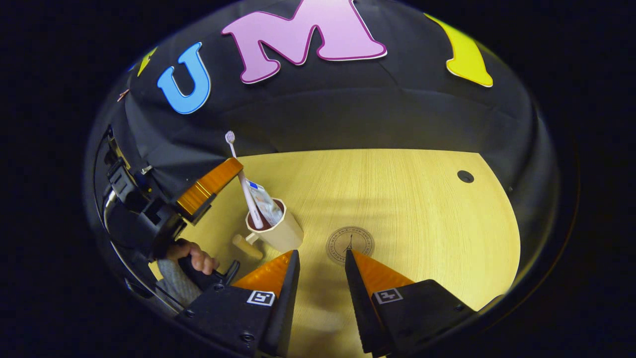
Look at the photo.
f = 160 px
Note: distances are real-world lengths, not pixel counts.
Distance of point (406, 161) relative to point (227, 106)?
around 575 millimeters
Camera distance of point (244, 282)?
around 84 millimeters
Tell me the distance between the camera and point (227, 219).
around 389 millimeters
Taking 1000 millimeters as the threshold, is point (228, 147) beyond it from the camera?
no
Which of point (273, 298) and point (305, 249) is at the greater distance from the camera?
point (305, 249)
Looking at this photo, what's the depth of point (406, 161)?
around 392 millimeters
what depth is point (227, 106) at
around 393 millimeters
